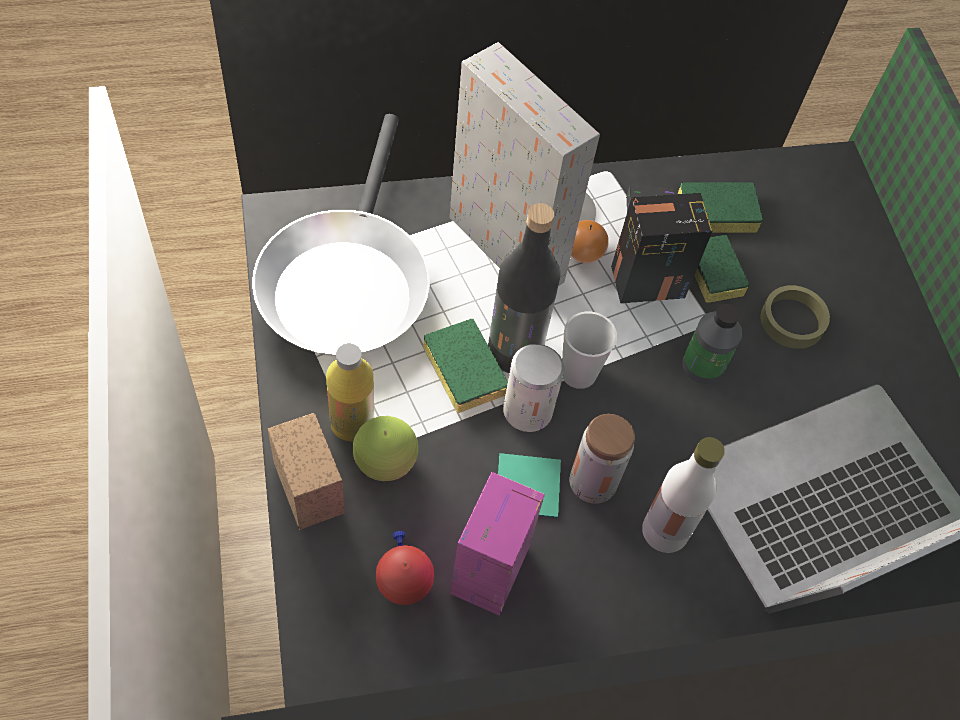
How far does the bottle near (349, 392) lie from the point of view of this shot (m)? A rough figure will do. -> 1.3
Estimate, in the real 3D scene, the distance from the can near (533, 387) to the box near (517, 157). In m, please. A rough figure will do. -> 0.3
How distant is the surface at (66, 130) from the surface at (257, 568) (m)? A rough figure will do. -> 1.3
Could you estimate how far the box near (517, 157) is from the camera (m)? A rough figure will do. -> 1.4
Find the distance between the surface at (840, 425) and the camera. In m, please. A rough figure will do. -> 1.5
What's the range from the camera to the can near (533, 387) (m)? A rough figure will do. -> 1.4
